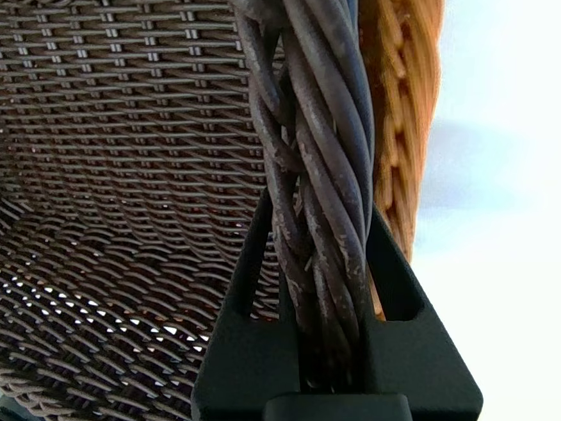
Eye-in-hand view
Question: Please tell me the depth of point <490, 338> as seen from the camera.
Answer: Looks like 0.309 m.

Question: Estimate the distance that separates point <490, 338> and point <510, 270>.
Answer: Roughly 0.062 m.

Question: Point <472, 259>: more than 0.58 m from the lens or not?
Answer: No

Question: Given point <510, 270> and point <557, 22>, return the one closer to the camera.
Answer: Looks like point <557, 22>.

